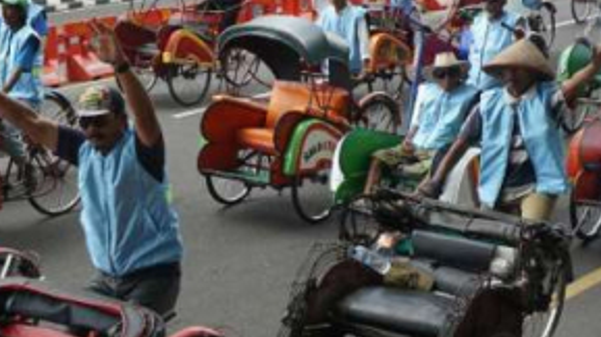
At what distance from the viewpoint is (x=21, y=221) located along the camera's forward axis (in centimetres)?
1149

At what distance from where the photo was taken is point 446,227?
24.3ft

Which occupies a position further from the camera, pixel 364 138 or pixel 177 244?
pixel 364 138

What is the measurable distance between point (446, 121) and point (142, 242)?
3854mm

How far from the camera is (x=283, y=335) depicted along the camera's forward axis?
6.42 m

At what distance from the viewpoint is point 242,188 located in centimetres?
1209

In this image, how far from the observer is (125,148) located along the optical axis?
6345 mm

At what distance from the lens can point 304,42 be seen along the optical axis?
12.1m

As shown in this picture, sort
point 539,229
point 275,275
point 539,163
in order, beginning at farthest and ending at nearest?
point 275,275 → point 539,163 → point 539,229

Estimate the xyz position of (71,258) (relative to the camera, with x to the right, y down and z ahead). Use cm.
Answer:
(-181, 72, 1031)

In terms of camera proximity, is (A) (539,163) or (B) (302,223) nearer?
(A) (539,163)

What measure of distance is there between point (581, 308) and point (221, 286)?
8.67ft

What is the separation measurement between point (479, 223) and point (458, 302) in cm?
120

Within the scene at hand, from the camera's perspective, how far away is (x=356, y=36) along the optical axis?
14106 millimetres

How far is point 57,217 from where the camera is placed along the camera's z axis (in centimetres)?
1164

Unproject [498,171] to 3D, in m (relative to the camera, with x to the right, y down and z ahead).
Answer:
(1.31, 0.02, 8.47)

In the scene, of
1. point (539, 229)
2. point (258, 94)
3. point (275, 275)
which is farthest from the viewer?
point (258, 94)

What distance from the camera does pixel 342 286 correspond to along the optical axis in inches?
261

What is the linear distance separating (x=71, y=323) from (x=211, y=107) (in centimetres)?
570

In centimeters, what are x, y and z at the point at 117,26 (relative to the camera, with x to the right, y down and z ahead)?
(-241, -187, 1718)

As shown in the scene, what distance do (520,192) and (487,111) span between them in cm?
60

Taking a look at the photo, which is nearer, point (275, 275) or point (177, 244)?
point (177, 244)

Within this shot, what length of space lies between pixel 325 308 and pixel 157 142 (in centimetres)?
120
